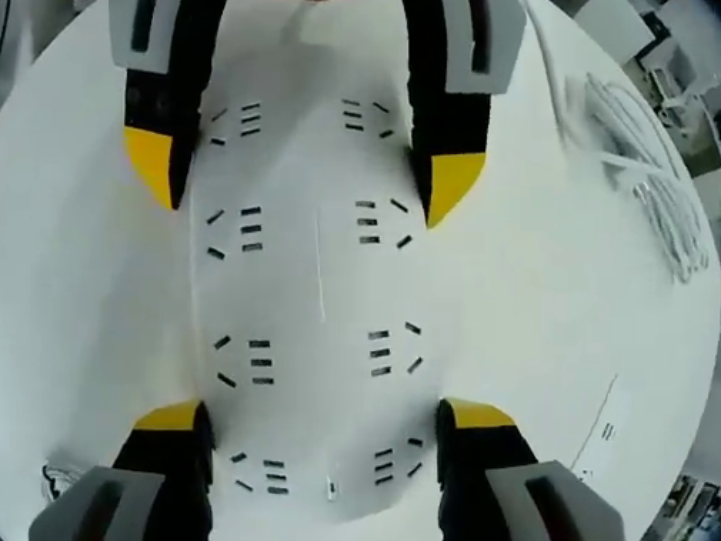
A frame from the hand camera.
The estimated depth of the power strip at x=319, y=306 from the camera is 10 cm.
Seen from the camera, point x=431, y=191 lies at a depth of 11 cm.
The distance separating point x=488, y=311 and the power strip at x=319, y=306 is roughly 9 cm.
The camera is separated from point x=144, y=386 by 11 cm.
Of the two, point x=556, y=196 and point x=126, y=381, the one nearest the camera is point x=126, y=381.
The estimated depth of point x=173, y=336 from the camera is 11 cm.
